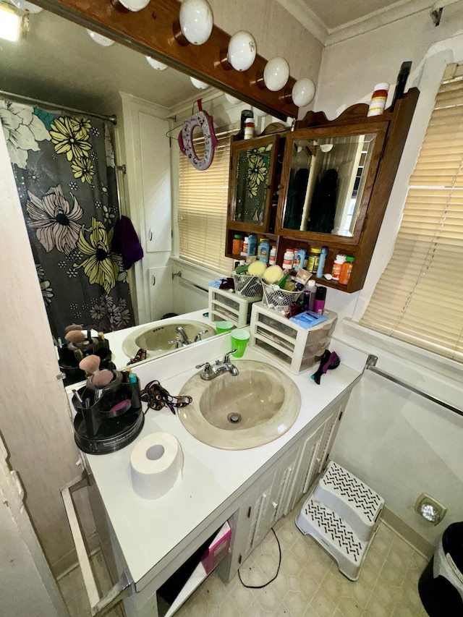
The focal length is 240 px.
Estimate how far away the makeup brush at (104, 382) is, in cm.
70.3
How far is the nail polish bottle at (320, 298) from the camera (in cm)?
109.1
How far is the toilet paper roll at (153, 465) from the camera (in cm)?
59.8
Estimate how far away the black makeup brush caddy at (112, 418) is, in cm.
70.5
